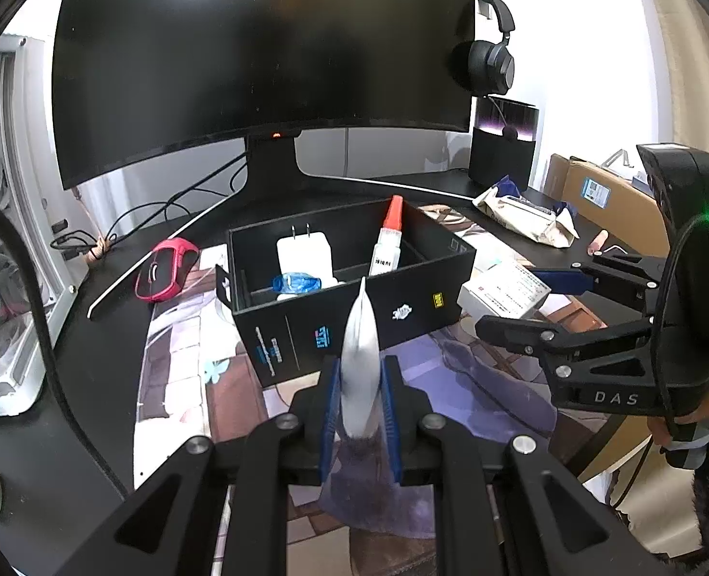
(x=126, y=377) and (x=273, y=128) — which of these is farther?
(x=273, y=128)

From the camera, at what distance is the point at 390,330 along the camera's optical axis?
8.48 inches

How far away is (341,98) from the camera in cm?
32.2

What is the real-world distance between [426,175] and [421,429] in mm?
626

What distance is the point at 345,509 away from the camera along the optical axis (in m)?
0.132

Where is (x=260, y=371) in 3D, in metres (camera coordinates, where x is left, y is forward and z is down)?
(0.064, 0.188, 0.057)

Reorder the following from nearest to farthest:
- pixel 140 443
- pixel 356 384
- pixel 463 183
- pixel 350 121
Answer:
pixel 356 384 → pixel 140 443 → pixel 350 121 → pixel 463 183

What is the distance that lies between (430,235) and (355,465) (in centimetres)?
19.7

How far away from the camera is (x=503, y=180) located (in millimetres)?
439

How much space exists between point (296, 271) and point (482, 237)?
0.262 metres

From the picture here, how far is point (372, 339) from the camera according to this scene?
123mm

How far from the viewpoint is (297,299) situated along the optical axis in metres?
0.167

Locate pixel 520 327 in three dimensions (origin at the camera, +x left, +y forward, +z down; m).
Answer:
(-0.087, 0.138, 0.021)

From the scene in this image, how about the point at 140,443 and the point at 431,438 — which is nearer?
the point at 431,438

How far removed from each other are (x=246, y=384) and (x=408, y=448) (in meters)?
0.165

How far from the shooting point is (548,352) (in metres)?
0.118

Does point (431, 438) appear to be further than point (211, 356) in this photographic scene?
No

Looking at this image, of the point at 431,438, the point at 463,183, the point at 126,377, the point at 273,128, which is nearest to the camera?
the point at 431,438

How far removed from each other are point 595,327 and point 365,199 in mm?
390

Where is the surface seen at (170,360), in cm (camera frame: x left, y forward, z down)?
(16.0, 21.6, 6.2)

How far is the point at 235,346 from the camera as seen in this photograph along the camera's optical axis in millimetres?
232

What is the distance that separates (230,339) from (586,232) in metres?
0.581

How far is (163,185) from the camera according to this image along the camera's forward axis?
46.3 centimetres
